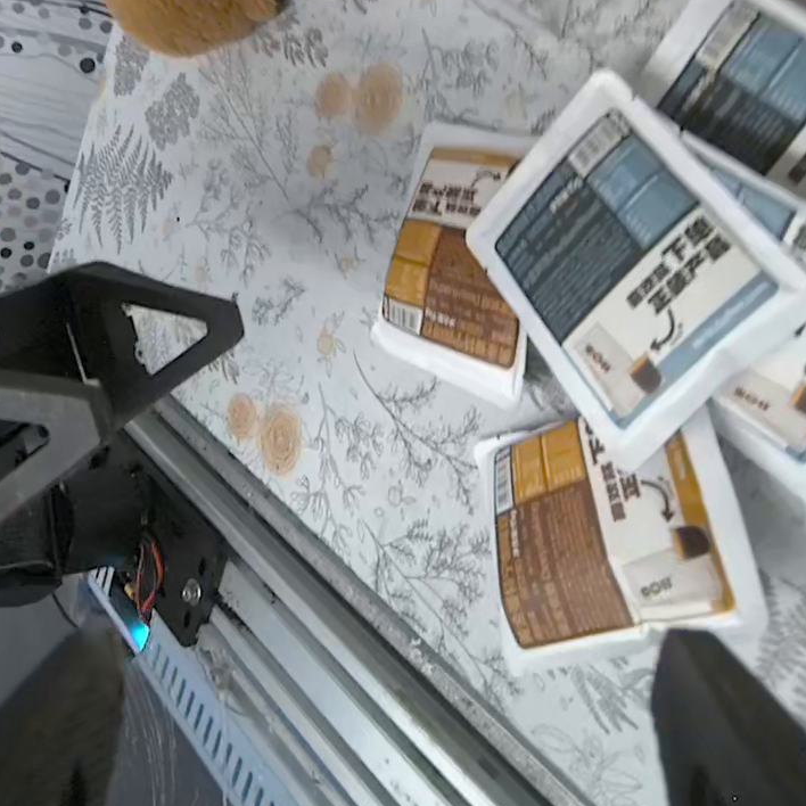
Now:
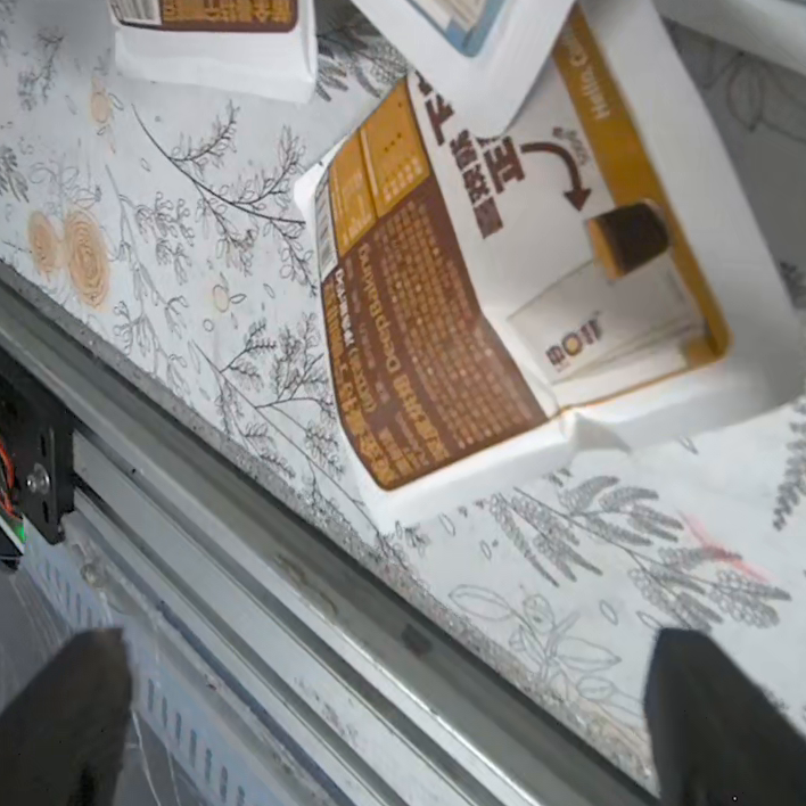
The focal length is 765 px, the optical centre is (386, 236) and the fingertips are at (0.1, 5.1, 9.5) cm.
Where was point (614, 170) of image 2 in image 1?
[686, 506]
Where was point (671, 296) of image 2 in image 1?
[708, 575]
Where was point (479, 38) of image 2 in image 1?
[627, 422]
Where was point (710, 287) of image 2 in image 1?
[727, 576]
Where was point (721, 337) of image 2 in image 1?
[730, 601]
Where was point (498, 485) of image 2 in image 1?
[584, 660]
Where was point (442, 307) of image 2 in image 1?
[583, 551]
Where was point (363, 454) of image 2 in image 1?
[513, 623]
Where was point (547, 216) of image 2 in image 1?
[650, 520]
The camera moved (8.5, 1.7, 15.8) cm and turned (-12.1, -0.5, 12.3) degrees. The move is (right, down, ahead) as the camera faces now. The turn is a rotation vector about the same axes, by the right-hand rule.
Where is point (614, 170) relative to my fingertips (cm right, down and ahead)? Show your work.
Same point in image 1: (686, 506)
Lens distortion: small, but non-square pixels can throw off triangulation
Estimated depth ≈ 13.5 cm
Right of the camera = (x − centre x) × depth ÷ focal length = (614 − 386) × 13.5 ÷ 765 = 4.0 cm
Down from the camera = (y − centre y) × depth ÷ focal length = (170 − 236) × 13.5 ÷ 765 = -1.2 cm
From the fingertips = (right, down, depth) − fingertips = (4.0, -1.2, 13.5) − (0.1, 5.1, 9.5) = (3.9, -6.3, 4.0) cm
Would closing now pinch that exact spot? no
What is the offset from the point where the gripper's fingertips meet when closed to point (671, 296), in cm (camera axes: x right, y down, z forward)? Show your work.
Same point in image 1: (708, 575)
Lens distortion: small
Without the rotation = (708, 575) rotated by (12.1, 0.5, -12.3) degrees = (742, 327)
Parallax in x = 742 − 671 = 71 px
Pixels from centre = 742 − 386 = 356 px
Depth = (focal length × move right − pixels from centre × move ahead) ÷ parallax = (765 × 8.5 − 356 × 15.8) ÷ 71 = (6502.5 − 5624.8) ÷ 71 = 877.7 ÷ 71 = 12.4 cm
Right of the camera = (x − centre x) × depth ÷ focal length = (671 − 386) × 12.4 ÷ 765 = 4.6 cm
Down from the camera = (y − centre y) × depth ÷ focal length = (296 − 236) × 12.4 ÷ 765 = 1.0 cm
From the fingertips = (right, down, depth) − fingertips = (4.6, 1.0, 12.4) − (0.1, 5.1, 9.5) = (4.5, -4.1, 2.9) cm
Would closing now pinch that exact spot? no
